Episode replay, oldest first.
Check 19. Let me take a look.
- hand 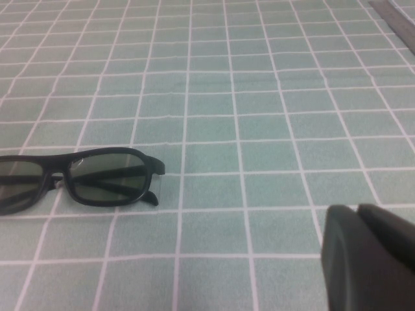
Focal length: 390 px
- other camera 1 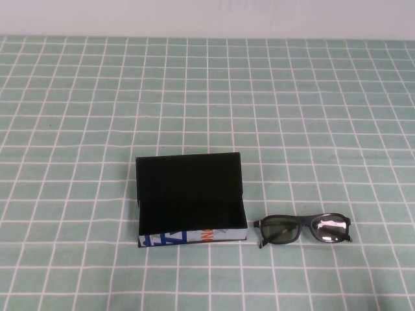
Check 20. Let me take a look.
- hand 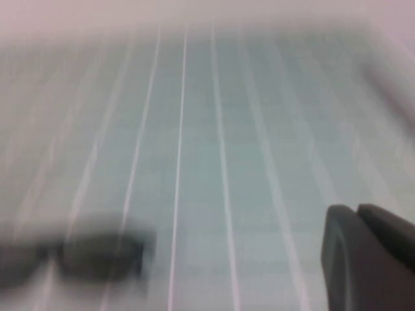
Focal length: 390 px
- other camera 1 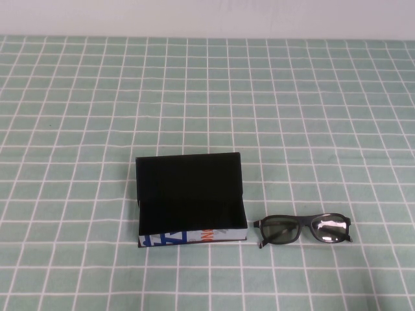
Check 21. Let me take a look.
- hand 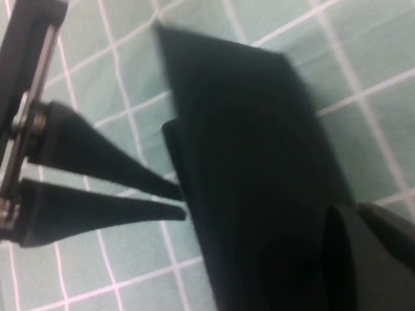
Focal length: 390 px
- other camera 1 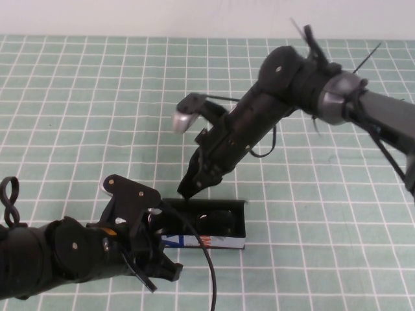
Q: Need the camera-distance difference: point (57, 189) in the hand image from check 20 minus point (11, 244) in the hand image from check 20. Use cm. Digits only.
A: 5.2
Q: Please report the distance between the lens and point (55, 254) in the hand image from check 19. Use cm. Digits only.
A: 26.4
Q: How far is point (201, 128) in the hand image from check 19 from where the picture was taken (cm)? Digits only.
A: 36.0
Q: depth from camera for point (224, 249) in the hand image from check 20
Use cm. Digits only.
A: 31.0
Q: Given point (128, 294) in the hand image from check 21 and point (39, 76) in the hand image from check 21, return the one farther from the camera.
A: point (128, 294) in the hand image from check 21
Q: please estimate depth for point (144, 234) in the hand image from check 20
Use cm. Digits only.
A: 32.6
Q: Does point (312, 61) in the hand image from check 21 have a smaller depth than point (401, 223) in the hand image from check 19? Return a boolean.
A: False
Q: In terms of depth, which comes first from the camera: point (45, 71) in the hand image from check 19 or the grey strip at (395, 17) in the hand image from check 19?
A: point (45, 71) in the hand image from check 19
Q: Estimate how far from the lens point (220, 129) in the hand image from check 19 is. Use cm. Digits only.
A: 35.8
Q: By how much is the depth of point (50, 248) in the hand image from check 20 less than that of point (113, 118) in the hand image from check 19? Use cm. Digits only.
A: 6.1
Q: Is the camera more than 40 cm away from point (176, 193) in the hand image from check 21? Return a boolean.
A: False
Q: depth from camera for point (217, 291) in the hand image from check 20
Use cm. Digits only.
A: 28.1
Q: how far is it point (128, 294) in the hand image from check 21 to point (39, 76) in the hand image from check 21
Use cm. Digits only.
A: 13.2
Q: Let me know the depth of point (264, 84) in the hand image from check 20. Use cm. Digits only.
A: 52.7
